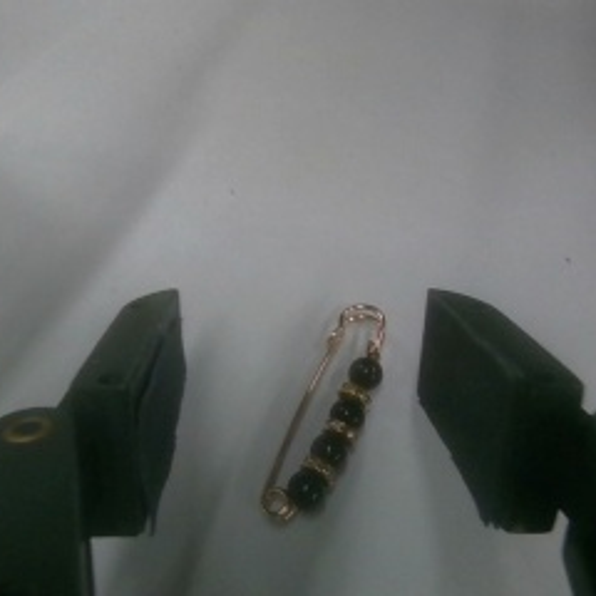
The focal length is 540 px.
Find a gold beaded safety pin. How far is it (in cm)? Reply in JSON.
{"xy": [291, 500], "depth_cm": 11.1}
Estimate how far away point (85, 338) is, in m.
0.125
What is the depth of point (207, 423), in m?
0.118
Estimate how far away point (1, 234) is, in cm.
13.7
